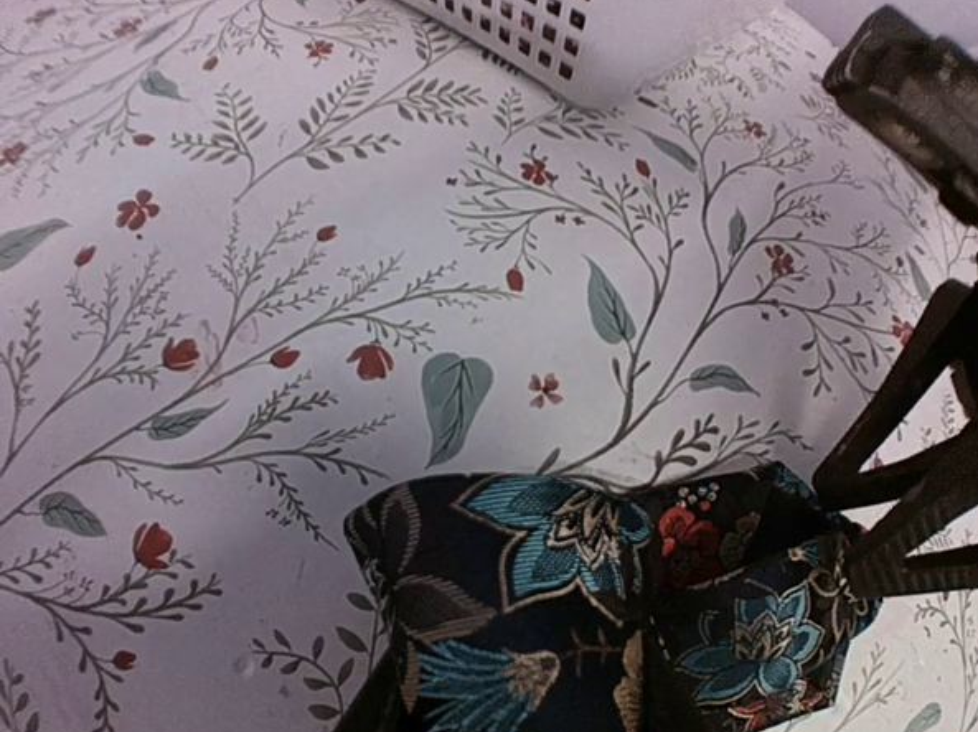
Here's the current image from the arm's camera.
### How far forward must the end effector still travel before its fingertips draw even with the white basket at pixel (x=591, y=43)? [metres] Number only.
0.148

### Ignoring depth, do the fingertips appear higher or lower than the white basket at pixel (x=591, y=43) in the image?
lower

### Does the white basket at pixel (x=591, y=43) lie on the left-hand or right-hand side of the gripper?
right

